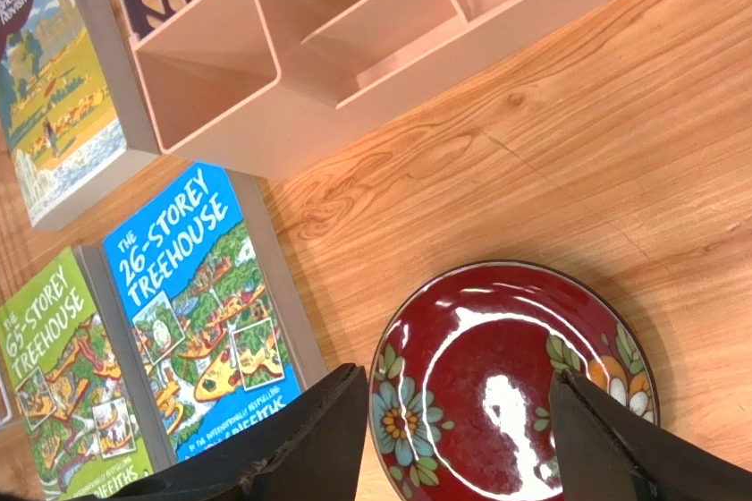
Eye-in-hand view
(1) Which vertical edge of the picture, right or left, is furthest from the green book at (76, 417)?
Solution: Right
(2) In standard image coordinates, is the x value of the green book greater than half the image width?
Solution: No
